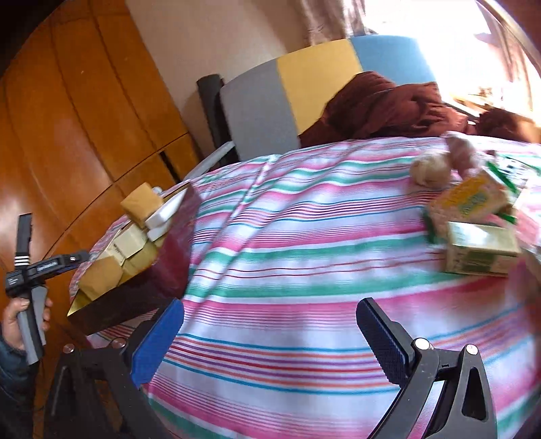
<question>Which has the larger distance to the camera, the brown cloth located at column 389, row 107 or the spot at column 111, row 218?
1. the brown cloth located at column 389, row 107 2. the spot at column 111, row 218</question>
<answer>2</answer>
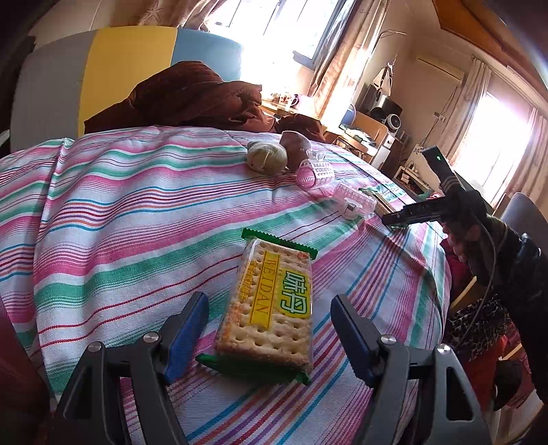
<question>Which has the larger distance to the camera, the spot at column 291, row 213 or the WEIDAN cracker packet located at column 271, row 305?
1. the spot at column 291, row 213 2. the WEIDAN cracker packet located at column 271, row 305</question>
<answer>1</answer>
